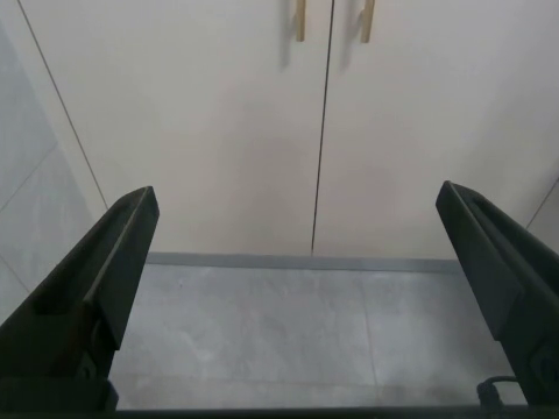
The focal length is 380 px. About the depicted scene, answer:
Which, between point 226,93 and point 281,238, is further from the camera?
point 281,238

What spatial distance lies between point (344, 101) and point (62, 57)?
39.5 centimetres

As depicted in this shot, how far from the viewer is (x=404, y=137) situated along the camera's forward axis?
23.00 inches

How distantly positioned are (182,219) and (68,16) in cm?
37.2

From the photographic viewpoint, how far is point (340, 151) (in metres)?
0.608

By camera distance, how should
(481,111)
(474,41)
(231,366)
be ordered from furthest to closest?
1. (231,366)
2. (481,111)
3. (474,41)

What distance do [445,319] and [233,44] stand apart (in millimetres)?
674

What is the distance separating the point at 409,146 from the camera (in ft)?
1.949

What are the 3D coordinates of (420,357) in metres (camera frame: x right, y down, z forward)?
(0.275, 0.289, 0.736)

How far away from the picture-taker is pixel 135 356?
0.740m

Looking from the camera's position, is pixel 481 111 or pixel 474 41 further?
pixel 481 111

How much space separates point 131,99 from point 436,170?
0.489 m

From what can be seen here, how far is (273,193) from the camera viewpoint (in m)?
0.674

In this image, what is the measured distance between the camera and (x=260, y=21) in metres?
0.474

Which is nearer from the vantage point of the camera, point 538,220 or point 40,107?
point 40,107

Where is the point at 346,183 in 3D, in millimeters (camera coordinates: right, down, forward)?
(114, -44, 652)

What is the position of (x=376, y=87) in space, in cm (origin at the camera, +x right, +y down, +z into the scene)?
(13.5, -16.9, 53.0)

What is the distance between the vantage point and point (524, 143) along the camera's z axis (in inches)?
22.87

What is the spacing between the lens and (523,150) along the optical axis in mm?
591

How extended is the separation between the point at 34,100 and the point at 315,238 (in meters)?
0.523

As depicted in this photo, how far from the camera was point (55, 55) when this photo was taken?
51.1 centimetres

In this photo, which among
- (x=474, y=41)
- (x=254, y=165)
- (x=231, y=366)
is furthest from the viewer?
(x=231, y=366)

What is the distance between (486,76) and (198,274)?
689 mm
